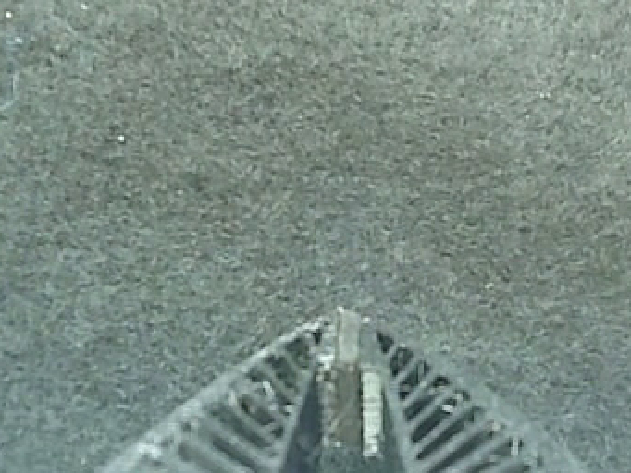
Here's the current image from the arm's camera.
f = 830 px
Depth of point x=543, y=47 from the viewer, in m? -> 0.150 m or so.
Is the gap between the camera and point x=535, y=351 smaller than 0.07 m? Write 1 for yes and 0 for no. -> 0
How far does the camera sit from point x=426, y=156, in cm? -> It's roughly 15.0 cm from the lens.
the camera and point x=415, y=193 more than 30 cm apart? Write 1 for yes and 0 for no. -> 0
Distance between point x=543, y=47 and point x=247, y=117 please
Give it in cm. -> Straight line: 5.6 cm.
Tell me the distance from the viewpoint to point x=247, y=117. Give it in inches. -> 6.0 in.
